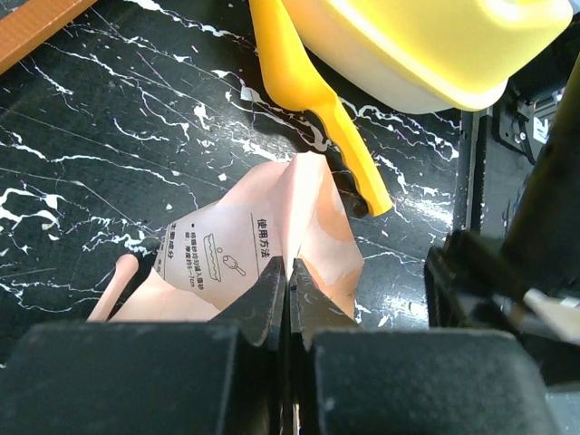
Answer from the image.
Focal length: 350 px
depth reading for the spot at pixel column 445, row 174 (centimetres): 40
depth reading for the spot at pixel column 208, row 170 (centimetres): 28
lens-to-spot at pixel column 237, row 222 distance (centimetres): 17
